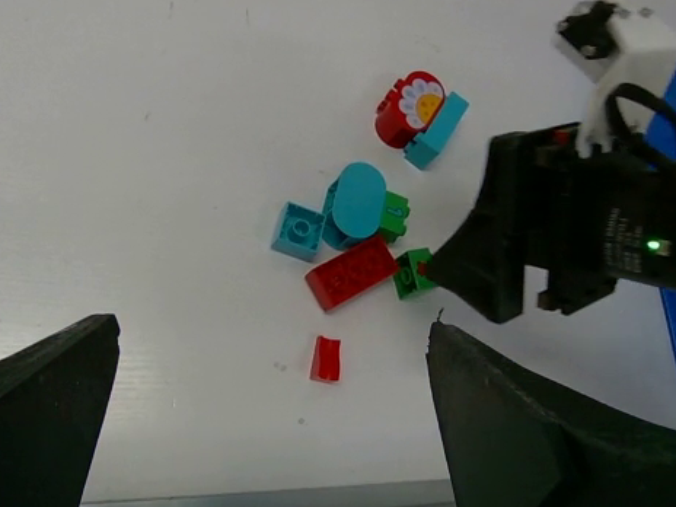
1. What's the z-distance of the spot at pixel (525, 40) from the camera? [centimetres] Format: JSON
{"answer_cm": 59.8}
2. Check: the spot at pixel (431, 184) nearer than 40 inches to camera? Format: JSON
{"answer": true}
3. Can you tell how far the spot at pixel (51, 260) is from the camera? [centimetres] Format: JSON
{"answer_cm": 36.7}
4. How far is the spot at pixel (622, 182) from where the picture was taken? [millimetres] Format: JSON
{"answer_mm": 286}
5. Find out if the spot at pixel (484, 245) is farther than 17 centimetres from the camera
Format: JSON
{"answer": true}
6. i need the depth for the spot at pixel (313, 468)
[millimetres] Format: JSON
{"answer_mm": 389}
